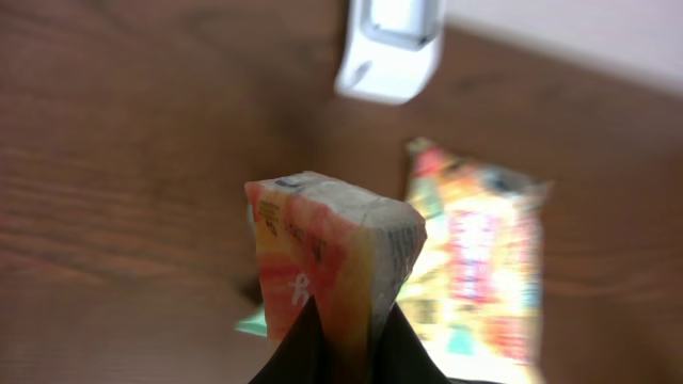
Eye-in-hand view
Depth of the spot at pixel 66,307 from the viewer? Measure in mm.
238 millimeters

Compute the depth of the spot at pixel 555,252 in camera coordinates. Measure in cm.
38.8 centimeters

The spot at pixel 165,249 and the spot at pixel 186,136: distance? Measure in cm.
9.8 centimeters

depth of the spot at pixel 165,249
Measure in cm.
26.8 centimeters

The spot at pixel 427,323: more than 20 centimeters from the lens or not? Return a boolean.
True

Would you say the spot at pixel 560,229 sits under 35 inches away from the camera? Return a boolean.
True

